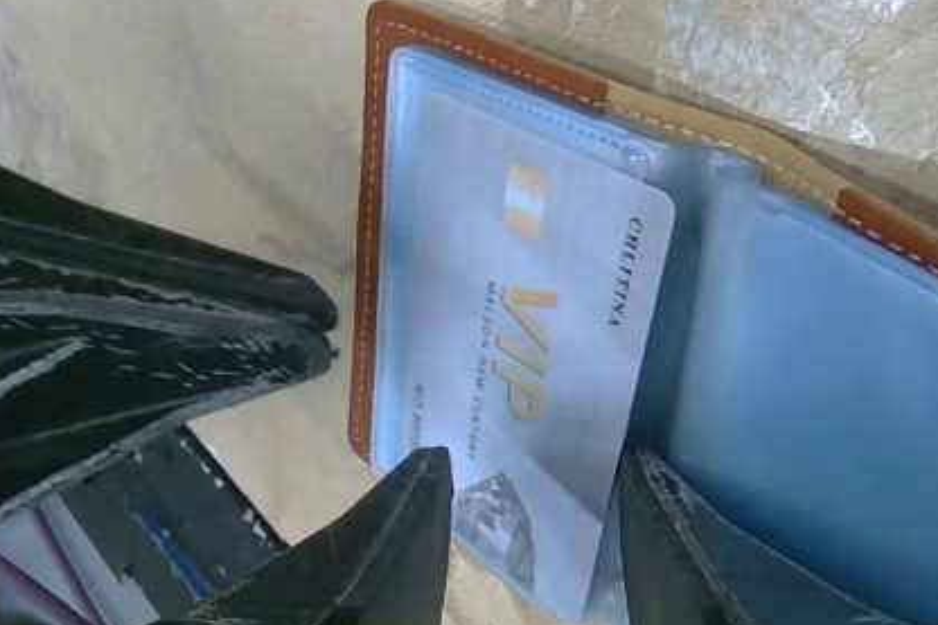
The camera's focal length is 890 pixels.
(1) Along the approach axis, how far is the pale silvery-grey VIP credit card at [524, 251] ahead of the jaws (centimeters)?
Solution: 2.4 cm.
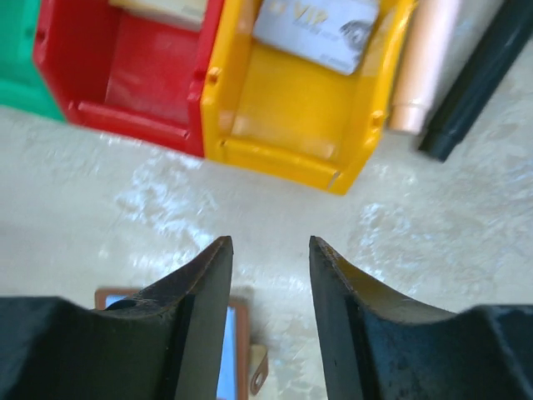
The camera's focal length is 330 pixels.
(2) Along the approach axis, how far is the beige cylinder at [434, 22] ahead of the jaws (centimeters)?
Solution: 19.1 cm.
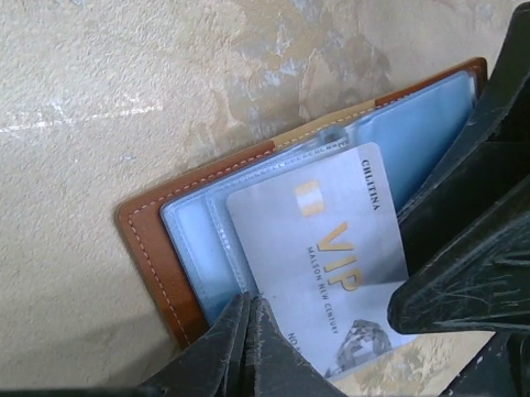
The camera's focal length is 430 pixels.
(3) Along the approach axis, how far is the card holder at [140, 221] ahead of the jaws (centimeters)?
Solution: 0.9 cm.
